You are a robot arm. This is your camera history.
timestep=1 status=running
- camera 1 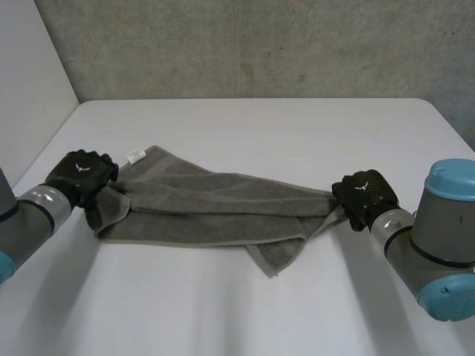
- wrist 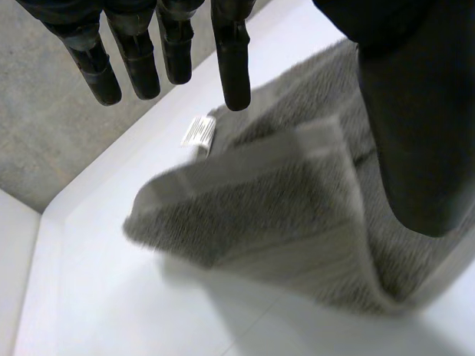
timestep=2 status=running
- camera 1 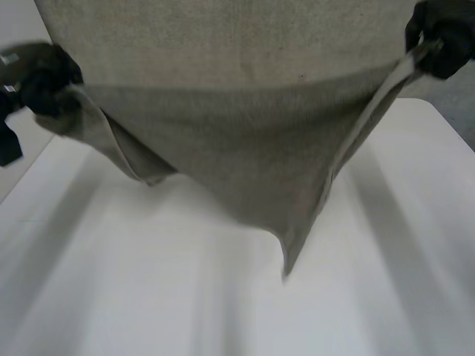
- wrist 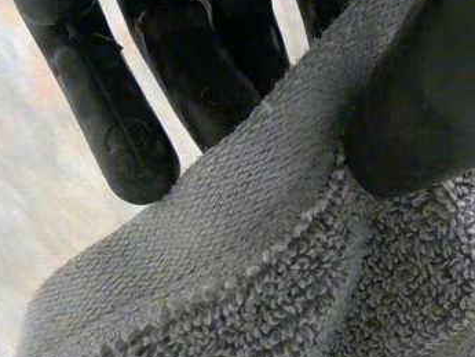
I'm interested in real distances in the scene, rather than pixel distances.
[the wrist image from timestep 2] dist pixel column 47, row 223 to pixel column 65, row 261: 4.5 centimetres.
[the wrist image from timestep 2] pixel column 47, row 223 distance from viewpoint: 60.6 centimetres.
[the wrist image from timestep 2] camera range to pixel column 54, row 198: 60.8 centimetres.
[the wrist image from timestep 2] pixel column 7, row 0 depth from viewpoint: 60.0 centimetres.
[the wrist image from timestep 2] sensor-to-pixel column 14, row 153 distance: 60.0 centimetres.
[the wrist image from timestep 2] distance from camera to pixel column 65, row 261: 61.0 centimetres.
